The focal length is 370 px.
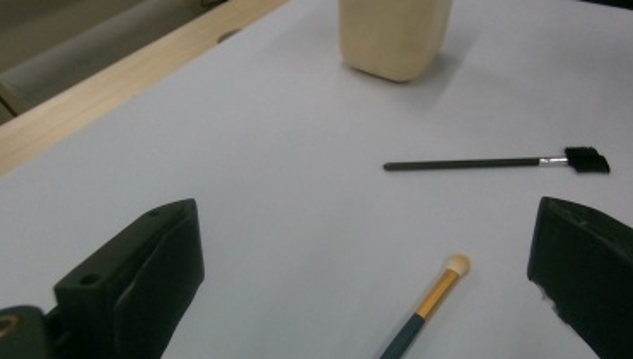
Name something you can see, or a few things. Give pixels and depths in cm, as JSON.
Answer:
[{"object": "black comb-tipped brush", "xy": [499, 163], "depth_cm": 26.6}, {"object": "cream square cup", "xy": [394, 26], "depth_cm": 29.5}]

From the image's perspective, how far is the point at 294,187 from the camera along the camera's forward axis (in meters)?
0.265

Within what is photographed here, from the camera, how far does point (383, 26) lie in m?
0.299

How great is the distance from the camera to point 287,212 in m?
0.250

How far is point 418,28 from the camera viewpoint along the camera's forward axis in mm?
294

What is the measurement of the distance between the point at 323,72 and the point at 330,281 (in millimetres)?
213

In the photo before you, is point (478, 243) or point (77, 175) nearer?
point (478, 243)

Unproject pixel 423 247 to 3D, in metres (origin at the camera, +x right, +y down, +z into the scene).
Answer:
(0.067, 0.042, 0.228)

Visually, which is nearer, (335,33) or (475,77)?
(475,77)

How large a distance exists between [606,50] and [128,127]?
0.456 m

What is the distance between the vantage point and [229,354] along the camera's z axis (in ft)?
0.630

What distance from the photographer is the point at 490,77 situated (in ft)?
1.112

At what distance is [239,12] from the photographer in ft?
1.599

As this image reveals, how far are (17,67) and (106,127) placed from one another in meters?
1.204

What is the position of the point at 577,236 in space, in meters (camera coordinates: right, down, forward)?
(0.055, 0.012, 0.075)

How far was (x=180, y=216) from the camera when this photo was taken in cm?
8.4

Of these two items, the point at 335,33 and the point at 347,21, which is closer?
the point at 347,21

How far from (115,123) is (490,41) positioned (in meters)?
0.369
